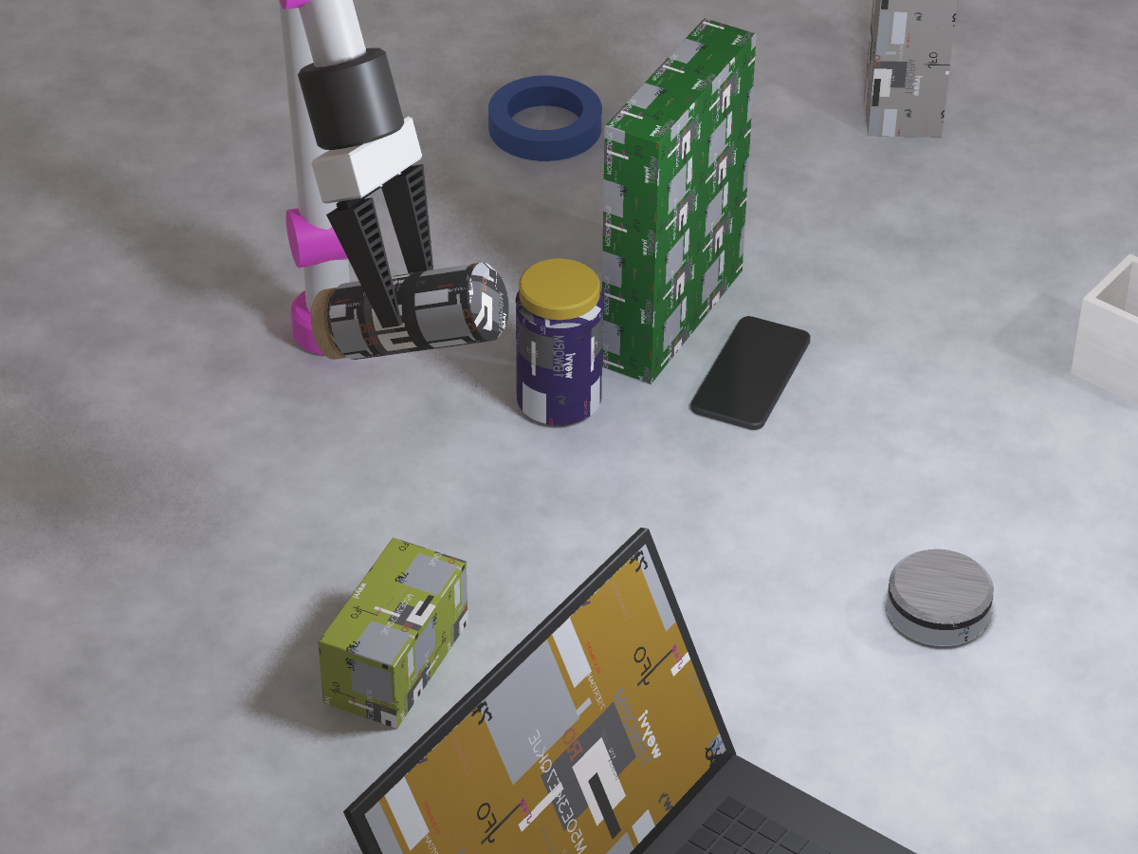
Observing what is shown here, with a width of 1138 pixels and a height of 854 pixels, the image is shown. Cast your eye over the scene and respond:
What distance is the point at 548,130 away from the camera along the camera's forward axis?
272.5 cm

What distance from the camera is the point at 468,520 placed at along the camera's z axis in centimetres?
234.3

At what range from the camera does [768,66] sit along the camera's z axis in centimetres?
285.2

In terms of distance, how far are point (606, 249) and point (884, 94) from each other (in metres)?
0.46

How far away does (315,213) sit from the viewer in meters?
2.41

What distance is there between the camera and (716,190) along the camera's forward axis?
8.074 feet

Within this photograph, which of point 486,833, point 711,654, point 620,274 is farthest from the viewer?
point 620,274

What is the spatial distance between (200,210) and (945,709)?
0.92 m

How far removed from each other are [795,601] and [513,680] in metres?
0.40

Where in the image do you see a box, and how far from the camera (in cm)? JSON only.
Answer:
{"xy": [394, 632], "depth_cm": 214.5}

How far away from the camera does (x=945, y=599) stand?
222.7 centimetres

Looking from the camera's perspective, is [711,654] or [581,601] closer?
[581,601]

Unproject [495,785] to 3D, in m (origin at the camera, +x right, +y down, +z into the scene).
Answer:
(-0.052, 0.252, 1.939)

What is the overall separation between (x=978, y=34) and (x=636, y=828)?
117.0cm

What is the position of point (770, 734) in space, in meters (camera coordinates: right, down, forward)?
(0.159, 0.242, 2.163)

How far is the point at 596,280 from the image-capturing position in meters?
2.37

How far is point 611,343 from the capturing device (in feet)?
8.10

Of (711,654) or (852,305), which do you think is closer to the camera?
(711,654)
